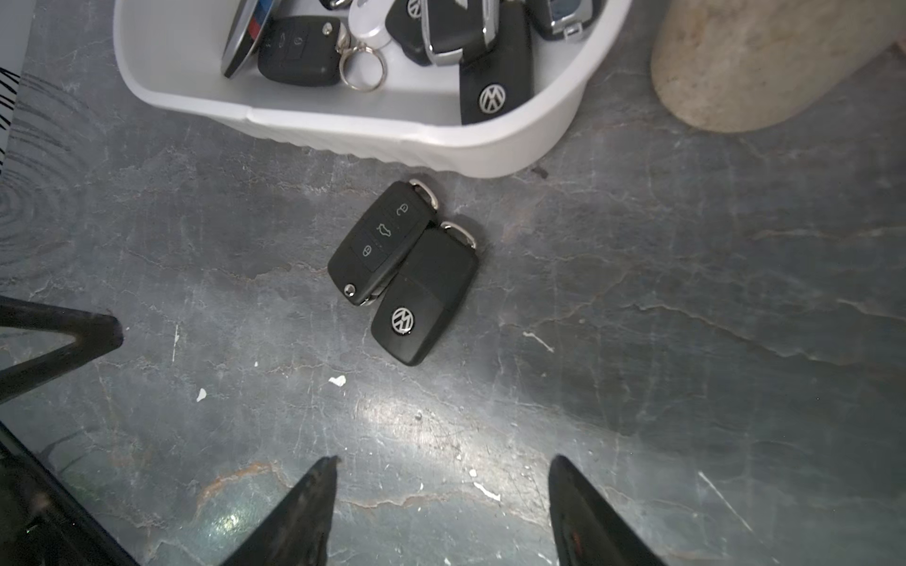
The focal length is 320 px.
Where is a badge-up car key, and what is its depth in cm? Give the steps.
Pixel: (457, 22)
Opposite edges: (422, 32), (496, 32)
Apparent size = 496 - 422 = 74 px
True size ~ 3.4 cm
Depth = focal length * true size / apparent size = 320 * 3.4 / 74 = 14.7 cm
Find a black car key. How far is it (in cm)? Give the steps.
Pixel: (429, 286)
Opposite edges: (398, 273), (455, 311)
Apparent size = sqrt((455 - 398)**2 + (311 - 273)**2) = 69 px
True size ~ 3.3 cm
Depth = focal length * true size / apparent size = 320 * 3.3 / 69 = 15.3 cm
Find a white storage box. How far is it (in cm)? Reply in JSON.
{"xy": [398, 122], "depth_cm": 10.6}
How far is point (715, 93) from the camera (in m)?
0.111
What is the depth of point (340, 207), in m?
0.193
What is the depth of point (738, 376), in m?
0.125
